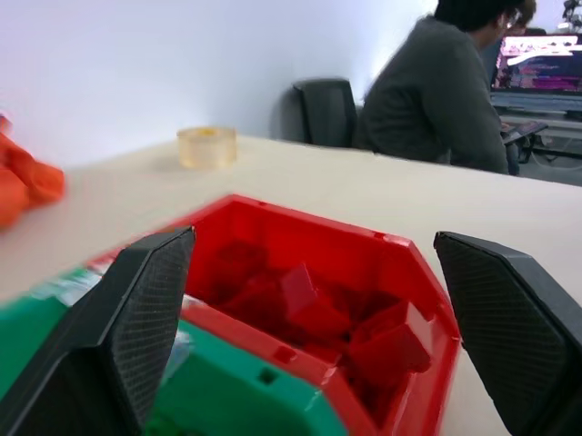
The distance between the lens and pixel 390,411 is 16.8 centimeters.
Between pixel 249,359 and the red bin at 363,264, the one closer to the camera is pixel 249,359.
The actual distance between pixel 409,368 and the red bin at 363,264 is close to 7.9 centimeters.
The direct distance between pixel 282,364 and pixel 390,411 works out to 6.6 centimeters.
The estimated distance from pixel 426,74 to pixel 249,359 is 90.4 centimeters.
The nearer to the camera, of pixel 426,74 and pixel 165,284, is pixel 165,284.
In camera coordinates, pixel 522,331 has a depth of 6.7 centimeters.
